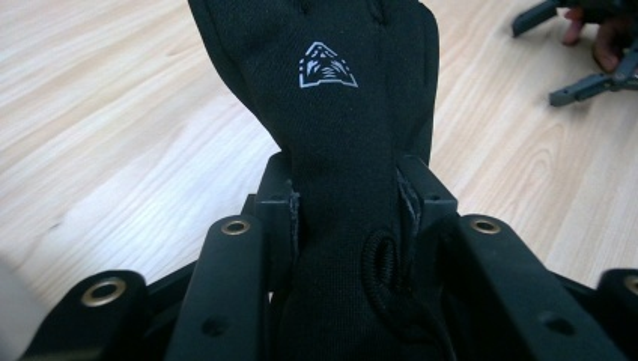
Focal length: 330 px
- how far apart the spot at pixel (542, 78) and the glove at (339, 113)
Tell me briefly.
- Estimated: 33.1 cm.
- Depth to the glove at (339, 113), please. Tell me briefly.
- It's 9.1 cm away.
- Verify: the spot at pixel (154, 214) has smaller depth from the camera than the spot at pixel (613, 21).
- Yes.
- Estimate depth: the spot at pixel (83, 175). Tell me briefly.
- Roughly 22.2 cm from the viewpoint.
